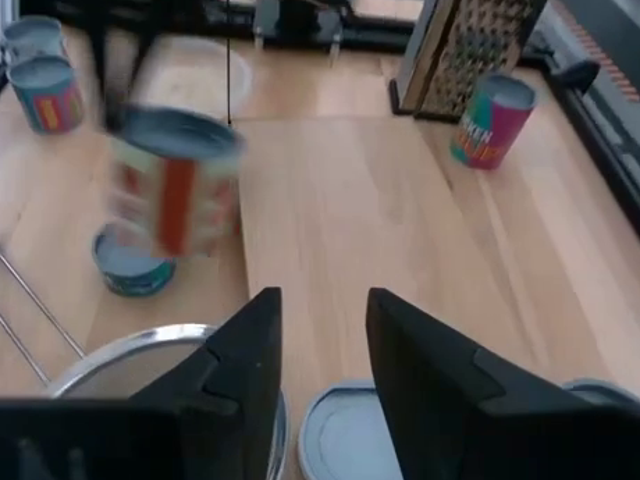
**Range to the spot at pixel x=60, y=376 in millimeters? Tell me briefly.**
Its depth is about 287mm.

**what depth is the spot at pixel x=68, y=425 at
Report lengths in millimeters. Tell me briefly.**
Around 32mm.

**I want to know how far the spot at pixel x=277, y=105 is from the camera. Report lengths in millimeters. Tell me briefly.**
Depth: 561mm.

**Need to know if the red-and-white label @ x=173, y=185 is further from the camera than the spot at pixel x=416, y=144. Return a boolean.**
False

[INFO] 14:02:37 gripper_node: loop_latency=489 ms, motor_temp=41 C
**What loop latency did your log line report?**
489 ms

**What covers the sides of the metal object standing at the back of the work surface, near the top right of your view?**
Rows of small grater holes

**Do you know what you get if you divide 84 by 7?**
Dividing 84 by 7 gives 12.

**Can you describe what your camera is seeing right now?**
My black gripper fingers point toward a wooden surface with several cans on it, while a blurry can hangs from another dark gripper at the upper left.

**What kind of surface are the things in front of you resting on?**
They are resting on a light wooden surface.

